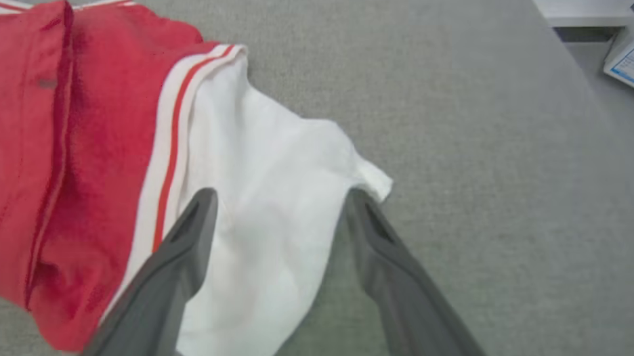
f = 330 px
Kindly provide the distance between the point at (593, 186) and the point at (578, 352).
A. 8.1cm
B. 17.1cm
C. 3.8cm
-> A.
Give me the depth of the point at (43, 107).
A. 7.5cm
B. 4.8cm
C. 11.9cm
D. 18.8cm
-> C.
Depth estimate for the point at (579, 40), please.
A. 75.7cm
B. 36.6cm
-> A.
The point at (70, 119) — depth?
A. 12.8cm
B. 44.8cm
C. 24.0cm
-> A.
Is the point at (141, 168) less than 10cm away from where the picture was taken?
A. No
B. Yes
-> A.
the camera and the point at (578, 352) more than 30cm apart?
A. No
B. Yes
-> A.
